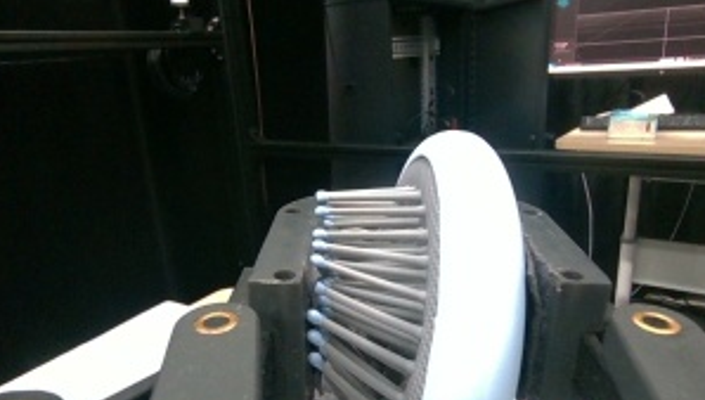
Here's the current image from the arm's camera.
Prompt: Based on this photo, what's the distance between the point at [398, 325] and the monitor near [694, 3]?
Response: 62.4 inches

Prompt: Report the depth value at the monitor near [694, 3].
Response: 51.5 inches

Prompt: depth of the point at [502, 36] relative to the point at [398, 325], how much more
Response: 63.9 inches

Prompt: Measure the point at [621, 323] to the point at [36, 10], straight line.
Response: 51.2 inches

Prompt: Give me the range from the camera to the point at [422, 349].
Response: 3.0 inches

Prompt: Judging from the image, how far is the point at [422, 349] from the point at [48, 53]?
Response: 48.8 inches

